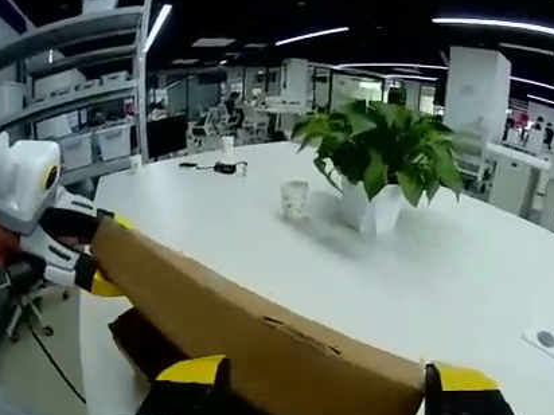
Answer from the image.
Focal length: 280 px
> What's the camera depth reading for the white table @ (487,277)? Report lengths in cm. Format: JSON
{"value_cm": 43.9}
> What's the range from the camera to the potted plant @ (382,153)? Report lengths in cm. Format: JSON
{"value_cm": 52.6}
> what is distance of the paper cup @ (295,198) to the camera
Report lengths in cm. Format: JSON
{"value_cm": 69.0}
